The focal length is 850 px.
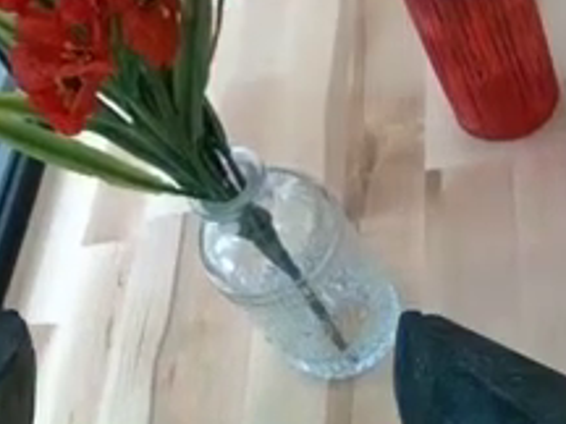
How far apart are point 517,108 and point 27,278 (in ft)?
1.02

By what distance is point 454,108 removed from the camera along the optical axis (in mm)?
448

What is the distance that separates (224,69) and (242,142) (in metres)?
0.07

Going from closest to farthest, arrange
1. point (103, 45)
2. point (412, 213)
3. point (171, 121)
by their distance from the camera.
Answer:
point (103, 45)
point (171, 121)
point (412, 213)

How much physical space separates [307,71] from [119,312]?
189 mm

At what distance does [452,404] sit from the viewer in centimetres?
9.4

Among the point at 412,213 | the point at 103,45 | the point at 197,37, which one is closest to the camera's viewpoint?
the point at 103,45

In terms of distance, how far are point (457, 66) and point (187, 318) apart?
0.19 m

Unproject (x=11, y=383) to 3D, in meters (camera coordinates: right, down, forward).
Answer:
(-0.029, 0.018, 0.087)

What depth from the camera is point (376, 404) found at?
15.73 inches

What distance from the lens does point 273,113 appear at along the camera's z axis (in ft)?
1.74

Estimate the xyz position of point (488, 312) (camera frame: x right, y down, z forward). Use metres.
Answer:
(0.090, 0.045, 0.403)

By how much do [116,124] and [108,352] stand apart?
25.4 centimetres

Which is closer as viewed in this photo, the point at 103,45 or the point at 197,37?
the point at 103,45

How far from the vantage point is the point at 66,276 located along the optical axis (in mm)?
524

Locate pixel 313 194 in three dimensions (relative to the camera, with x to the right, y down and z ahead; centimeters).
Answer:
(1.1, -0.7, 36.3)

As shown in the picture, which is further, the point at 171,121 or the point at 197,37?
the point at 171,121

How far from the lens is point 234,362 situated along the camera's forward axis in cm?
44.2

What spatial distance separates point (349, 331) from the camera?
15.55 inches

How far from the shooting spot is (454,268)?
1.386 ft

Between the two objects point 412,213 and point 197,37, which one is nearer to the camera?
point 197,37

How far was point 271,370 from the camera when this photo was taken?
1.412 ft

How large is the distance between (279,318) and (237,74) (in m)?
0.24
